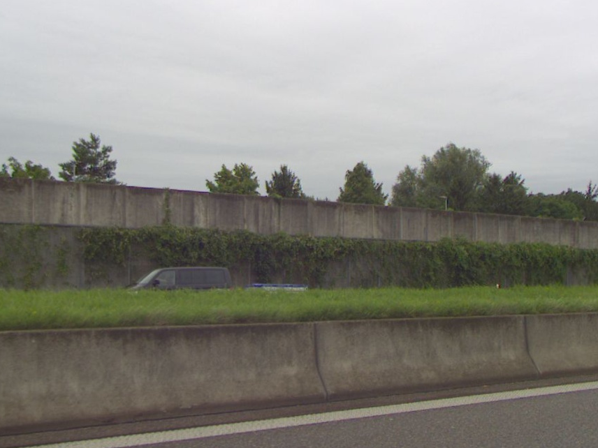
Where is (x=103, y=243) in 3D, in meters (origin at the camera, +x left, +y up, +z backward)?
(10.29, -0.96, -35.38)

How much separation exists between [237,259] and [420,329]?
32156mm

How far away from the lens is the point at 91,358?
6.08 metres

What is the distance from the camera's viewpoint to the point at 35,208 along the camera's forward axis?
34.1 metres

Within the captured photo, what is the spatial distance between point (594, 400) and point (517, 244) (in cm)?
4815

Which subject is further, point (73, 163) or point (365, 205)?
point (73, 163)

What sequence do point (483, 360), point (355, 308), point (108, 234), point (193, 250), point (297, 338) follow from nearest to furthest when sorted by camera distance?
point (297, 338) < point (355, 308) < point (483, 360) < point (108, 234) < point (193, 250)

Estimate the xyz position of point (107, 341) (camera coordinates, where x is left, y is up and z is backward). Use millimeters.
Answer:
(1771, -1040, -6181)

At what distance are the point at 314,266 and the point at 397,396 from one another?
35418mm

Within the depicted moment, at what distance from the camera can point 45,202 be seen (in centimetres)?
3437

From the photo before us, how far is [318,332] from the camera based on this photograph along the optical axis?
24.9 ft

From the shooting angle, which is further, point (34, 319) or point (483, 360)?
point (483, 360)

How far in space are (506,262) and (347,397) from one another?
159 feet

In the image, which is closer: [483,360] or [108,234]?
[483,360]

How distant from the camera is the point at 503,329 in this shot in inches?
368

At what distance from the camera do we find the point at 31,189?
33987mm

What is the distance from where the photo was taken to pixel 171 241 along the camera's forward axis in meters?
37.4

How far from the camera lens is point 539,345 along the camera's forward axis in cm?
968

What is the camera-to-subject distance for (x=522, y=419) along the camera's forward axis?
6610 mm

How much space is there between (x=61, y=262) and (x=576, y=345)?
2879cm

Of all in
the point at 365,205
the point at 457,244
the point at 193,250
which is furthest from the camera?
the point at 457,244

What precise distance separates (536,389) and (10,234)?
98.5ft

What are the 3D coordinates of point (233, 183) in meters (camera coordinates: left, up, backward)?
(4.17, 2.41, -43.08)
